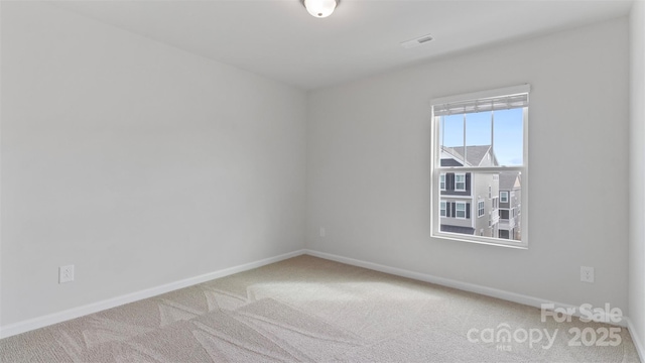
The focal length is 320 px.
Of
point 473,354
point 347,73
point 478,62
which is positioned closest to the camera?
point 473,354

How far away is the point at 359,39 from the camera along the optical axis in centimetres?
304

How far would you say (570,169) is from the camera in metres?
2.76

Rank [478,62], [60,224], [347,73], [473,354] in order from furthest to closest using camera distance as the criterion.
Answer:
[347,73]
[478,62]
[60,224]
[473,354]

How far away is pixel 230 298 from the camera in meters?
3.04

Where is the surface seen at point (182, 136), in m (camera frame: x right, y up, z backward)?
(-1.44, 0.46, -3.33)

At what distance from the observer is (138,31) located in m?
2.92

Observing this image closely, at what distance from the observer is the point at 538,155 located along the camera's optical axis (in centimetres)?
291

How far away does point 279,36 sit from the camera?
2.99m

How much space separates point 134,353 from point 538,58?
3940 millimetres

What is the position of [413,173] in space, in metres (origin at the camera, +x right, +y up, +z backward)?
(1.05, 0.09, -3.71)

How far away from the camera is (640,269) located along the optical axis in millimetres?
2150

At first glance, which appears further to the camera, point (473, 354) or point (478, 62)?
point (478, 62)

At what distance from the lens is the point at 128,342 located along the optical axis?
2.25 m

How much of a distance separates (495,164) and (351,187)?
173 cm

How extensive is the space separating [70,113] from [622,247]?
4.50 m

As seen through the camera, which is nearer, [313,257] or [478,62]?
[478,62]

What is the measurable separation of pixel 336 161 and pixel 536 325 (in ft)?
9.17

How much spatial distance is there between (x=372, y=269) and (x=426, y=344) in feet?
5.85

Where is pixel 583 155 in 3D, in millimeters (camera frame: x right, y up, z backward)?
(2175, 215, -2705)

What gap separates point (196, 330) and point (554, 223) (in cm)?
309

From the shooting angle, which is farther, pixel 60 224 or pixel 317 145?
pixel 317 145

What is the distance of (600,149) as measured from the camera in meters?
2.63
